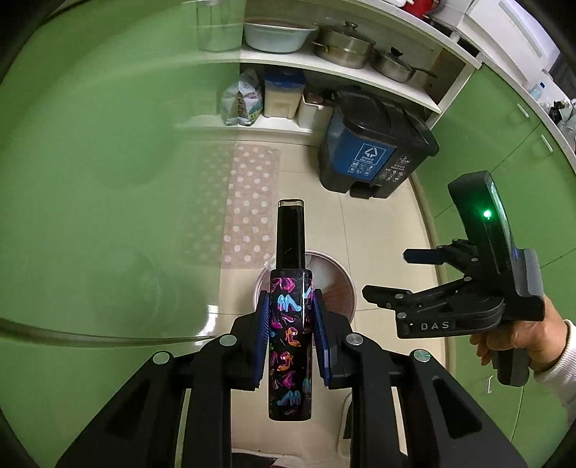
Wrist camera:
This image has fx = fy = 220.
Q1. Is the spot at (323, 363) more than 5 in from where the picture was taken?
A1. no

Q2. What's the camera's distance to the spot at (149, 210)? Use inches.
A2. Maybe 6.4 in.

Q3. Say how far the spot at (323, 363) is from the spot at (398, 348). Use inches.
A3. My estimate is 32.6 in.

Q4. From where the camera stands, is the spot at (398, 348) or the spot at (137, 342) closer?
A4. The spot at (137, 342), by the look of it.

